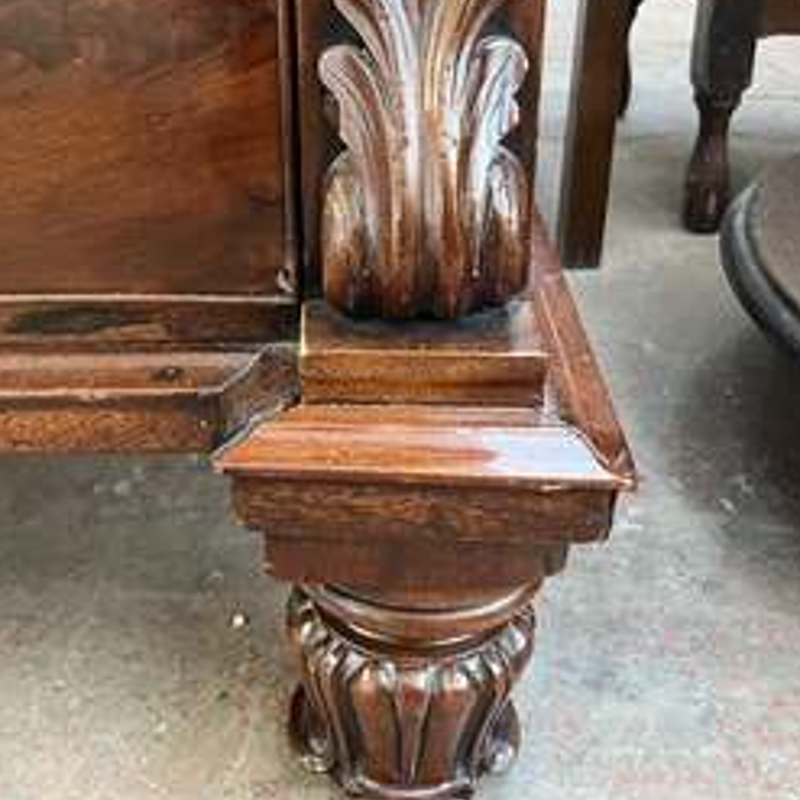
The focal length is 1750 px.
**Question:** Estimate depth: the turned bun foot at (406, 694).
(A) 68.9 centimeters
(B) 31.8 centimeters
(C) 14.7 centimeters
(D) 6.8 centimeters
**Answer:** (A) 68.9 centimeters

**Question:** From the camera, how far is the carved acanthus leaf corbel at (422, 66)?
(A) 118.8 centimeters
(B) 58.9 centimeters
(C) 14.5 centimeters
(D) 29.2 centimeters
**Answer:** (B) 58.9 centimeters

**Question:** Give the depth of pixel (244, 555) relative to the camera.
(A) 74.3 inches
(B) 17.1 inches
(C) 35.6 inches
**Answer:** (C) 35.6 inches

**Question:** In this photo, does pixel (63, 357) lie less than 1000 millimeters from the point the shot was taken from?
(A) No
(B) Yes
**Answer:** (B) Yes

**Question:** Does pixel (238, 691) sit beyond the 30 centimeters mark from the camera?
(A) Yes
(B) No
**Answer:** (A) Yes

